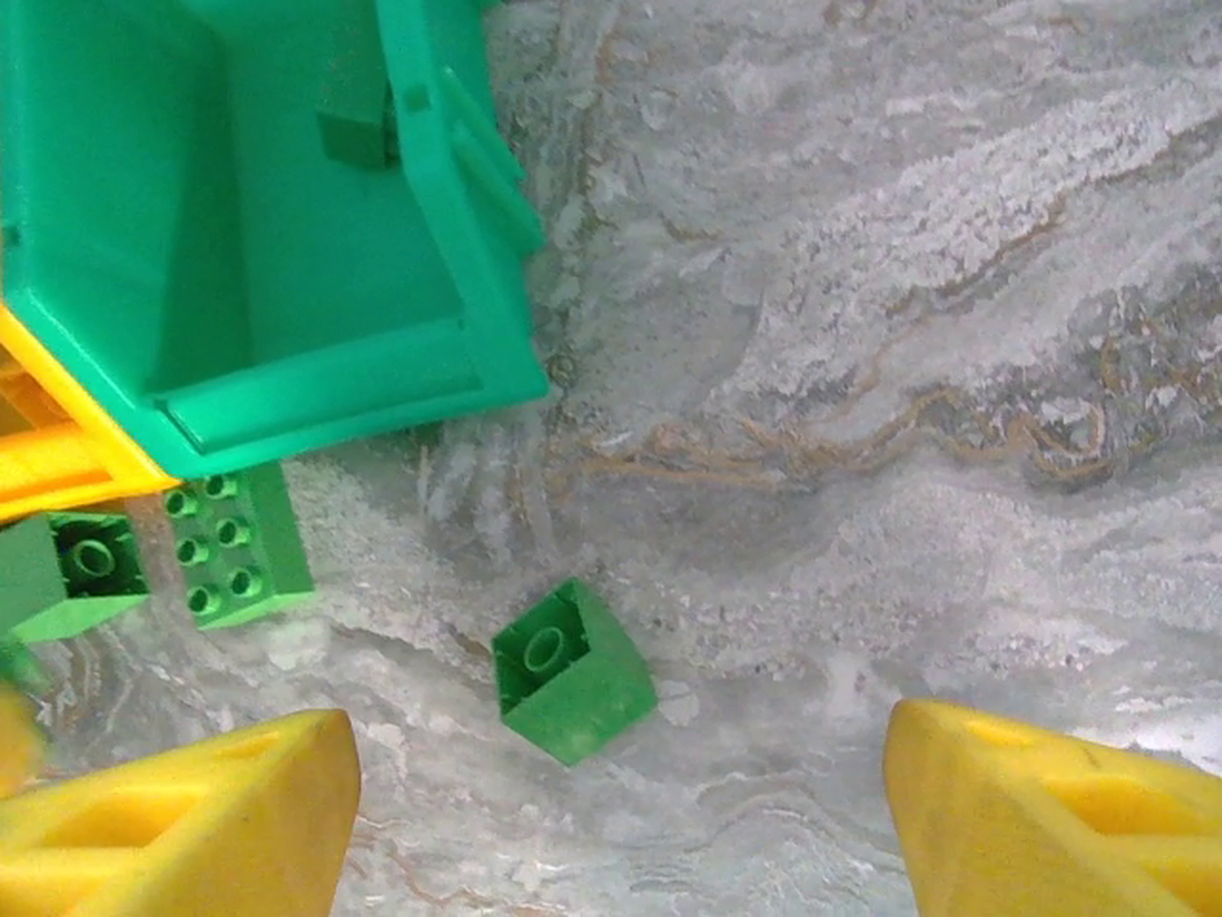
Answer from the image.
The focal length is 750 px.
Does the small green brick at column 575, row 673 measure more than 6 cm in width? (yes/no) No
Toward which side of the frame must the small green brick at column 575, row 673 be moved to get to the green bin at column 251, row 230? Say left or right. Left
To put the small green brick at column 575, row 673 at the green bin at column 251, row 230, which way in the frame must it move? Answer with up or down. Up
